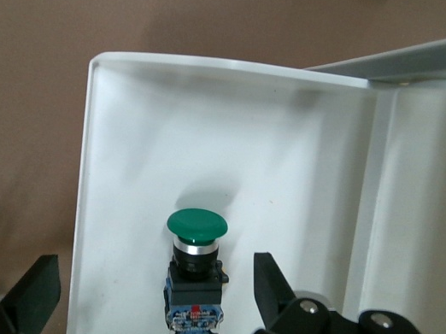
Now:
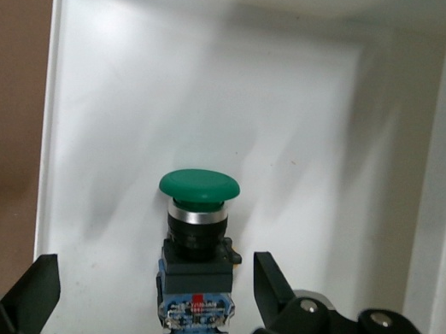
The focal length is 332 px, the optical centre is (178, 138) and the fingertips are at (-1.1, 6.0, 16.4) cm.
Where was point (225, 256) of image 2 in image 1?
[217, 276]
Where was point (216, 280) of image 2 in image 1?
[209, 295]
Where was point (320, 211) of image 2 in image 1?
[292, 239]
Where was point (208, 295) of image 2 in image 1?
[204, 306]
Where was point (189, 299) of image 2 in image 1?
[189, 309]
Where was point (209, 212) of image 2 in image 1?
[204, 245]
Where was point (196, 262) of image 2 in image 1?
[195, 282]
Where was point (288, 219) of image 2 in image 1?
[266, 246]
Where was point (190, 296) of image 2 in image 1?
[190, 307]
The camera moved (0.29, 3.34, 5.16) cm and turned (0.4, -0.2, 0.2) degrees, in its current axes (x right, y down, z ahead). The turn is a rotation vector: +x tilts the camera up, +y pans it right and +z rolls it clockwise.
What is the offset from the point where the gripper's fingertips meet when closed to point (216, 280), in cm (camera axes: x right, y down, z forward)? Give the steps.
In image 1: (209, 295)
Lens distortion: small
With the camera's turn undone = (209, 295) rotated by (-0.4, 0.2, -0.2) degrees = (211, 298)
Parallax in y = 298 - 280 = 18 px
Pixels from centre = 298 - 138 = 160 px
Depth = (focal length * move down - pixels from centre * move ahead) / parallax = (332 * 3.34 - 160 * 5.16) / 18 = (1108.88 - 825.6) / 18 = 283.28 / 18 = 15.7 cm
Right of the camera = (x - centre x) * depth / focal length = (216 - 178) * 15.7 / 332 = 1.8 cm
Down from the camera = (y - centre y) * depth / focal length = (280 - 138) * 15.7 / 332 = 6.7 cm
From the fingertips = (right, down, depth) - fingertips = (1.8, 6.7, 15.7) - (-1.1, 6.0, 16.4) = (2.9, 0.7, -0.7) cm
Between the fingers? maybe
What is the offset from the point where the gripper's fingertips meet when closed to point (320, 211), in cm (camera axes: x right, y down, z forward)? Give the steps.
In image 1: (292, 239)
Lens distortion: small
With the camera's turn undone = (292, 239) rotated by (-0.4, 0.2, -0.2) degrees = (294, 241)
Parallax in y = 241 - 211 = 30 px
Pixels from centre = 241 - 138 = 103 px
Depth = (focal length * move down - pixels from centre * move ahead) / parallax = (332 * 3.34 - 103 * 5.16) / 30 = (1108.88 - 531.48) / 30 = 577.4 / 30 = 19.2 cm
Right of the camera: about 8.4 cm
Down from the camera: about 4.3 cm
From the fingertips = (right, down, depth) - fingertips = (8.4, 4.3, 19.2) - (-1.1, 6.0, 16.4) = (9.5, -1.7, 2.8) cm
Between the fingers? no
